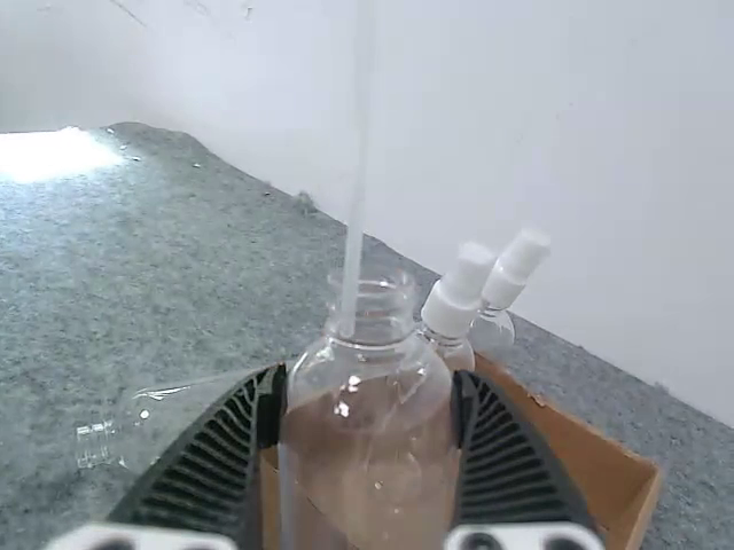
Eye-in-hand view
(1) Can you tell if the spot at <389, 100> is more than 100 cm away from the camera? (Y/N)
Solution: N.
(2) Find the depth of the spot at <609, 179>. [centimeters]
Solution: Close to 42.7 cm.
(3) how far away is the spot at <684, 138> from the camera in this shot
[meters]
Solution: Depth: 0.391 m.
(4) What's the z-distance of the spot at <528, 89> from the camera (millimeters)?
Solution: Looks like 444 mm.
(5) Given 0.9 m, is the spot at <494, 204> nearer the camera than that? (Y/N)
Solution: Y.
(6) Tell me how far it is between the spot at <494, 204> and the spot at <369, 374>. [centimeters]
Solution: 40.4 cm
